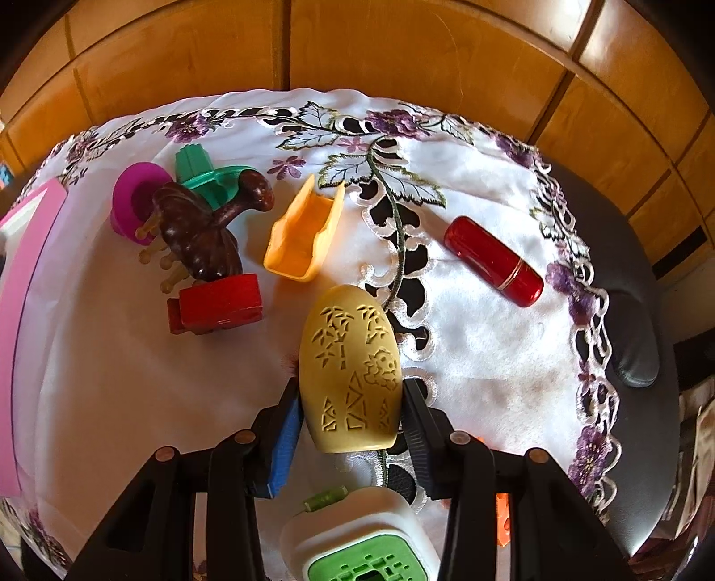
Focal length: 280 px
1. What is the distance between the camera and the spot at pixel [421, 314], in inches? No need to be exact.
That's 6 in.
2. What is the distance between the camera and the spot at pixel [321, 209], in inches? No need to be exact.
That's 6 in.
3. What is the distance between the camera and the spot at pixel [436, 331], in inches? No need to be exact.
That's 6 in.
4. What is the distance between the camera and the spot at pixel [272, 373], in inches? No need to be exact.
That's 5 in.
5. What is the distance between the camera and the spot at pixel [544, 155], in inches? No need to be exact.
That's 10 in.
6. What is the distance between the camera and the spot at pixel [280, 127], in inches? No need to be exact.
That's 8 in.
